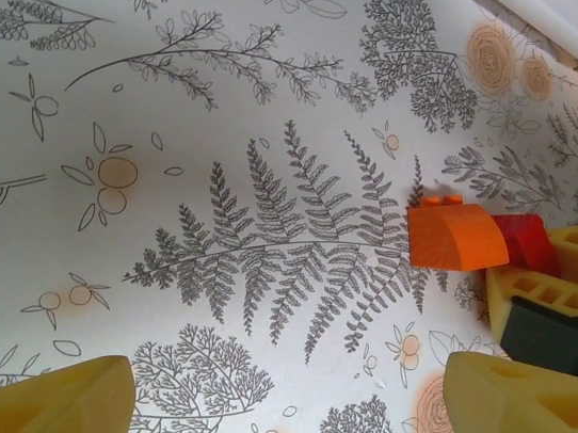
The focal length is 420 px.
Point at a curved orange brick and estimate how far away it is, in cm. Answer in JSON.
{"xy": [458, 238], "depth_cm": 18.2}
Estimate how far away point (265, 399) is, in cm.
16.9
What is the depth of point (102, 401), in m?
0.079
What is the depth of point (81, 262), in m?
0.139
